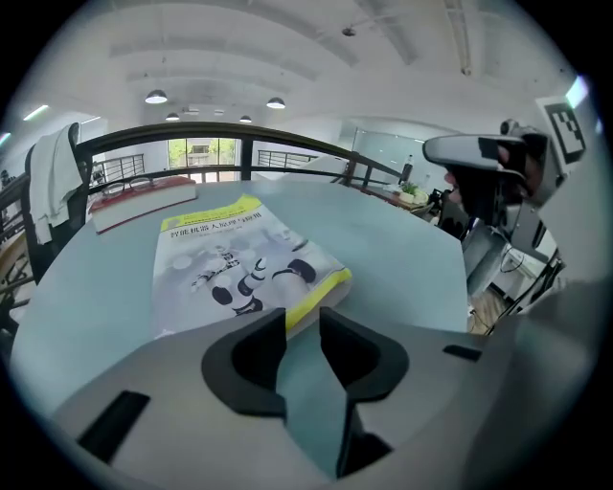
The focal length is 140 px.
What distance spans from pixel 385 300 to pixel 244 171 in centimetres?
88.0

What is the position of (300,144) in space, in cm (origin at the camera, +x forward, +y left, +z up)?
(86.1, 3.5, 64.5)

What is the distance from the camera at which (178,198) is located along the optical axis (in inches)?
11.85

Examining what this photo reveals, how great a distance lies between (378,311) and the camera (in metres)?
0.16

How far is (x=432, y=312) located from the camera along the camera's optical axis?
158 mm

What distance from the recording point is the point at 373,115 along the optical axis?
2.72 meters

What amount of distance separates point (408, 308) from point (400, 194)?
138.5cm

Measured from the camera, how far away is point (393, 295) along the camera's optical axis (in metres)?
0.18

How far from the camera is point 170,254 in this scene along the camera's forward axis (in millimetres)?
153

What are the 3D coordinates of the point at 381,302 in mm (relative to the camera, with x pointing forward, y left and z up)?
(168, -99, -81)

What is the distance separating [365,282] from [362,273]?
0.02 metres

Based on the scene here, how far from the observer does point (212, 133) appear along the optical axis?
1.734ft

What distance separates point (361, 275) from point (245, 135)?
0.85m

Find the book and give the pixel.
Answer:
[238,264]

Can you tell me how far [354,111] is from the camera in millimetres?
2985
